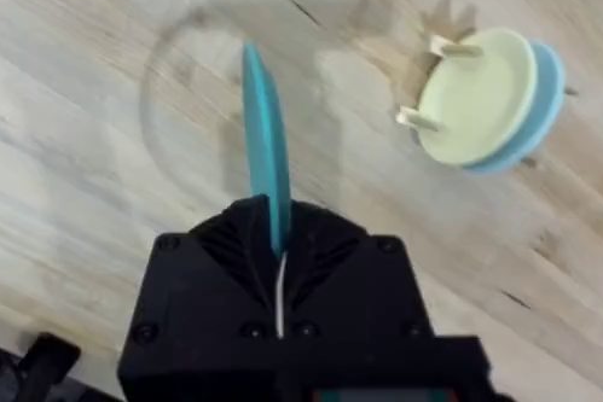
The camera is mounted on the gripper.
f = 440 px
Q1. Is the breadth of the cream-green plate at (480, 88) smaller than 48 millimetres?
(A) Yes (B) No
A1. B

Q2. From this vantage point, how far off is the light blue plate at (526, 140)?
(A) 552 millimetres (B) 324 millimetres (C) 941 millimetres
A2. B

